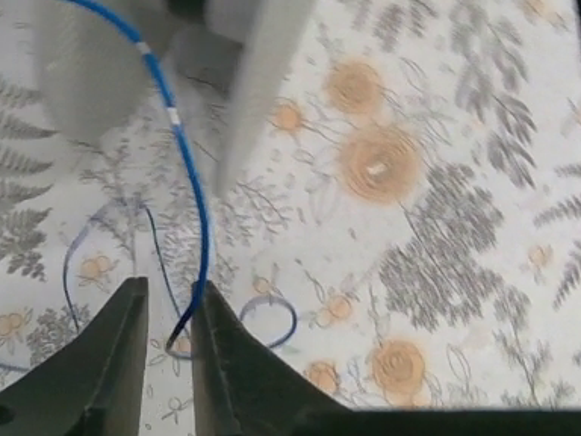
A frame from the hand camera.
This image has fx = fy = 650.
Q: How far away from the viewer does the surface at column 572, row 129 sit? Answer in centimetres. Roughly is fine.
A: Roughly 36 centimetres from the viewpoint.
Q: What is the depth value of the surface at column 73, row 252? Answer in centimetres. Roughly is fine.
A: Around 35 centimetres.
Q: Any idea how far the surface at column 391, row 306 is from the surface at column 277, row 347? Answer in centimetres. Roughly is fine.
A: Best guess: 6 centimetres.
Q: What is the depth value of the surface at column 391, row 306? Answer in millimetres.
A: Looks like 354 millimetres.
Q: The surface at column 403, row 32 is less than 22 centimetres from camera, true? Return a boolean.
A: false
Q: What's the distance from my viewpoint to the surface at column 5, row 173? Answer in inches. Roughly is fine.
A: 14 inches, roughly.
